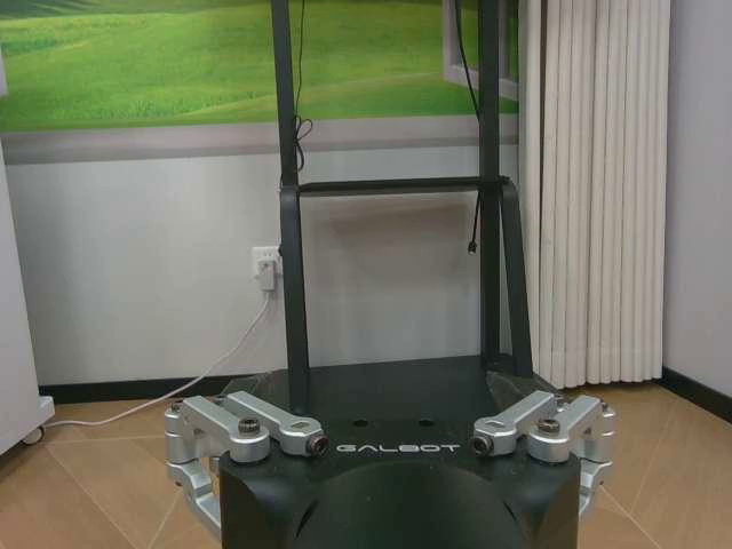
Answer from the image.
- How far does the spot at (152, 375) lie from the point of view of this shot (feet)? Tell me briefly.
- The spot at (152, 375) sits 4.3 feet from the camera.
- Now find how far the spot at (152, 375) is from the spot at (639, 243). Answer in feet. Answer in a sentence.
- As the crow flies, the spot at (639, 243) to the spot at (152, 375) is 4.7 feet.
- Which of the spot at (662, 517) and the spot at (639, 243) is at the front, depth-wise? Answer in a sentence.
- Of the spot at (662, 517) and the spot at (639, 243), the camera is closer to the spot at (662, 517).
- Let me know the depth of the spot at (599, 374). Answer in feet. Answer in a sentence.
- The camera sees the spot at (599, 374) at a depth of 4.0 feet.
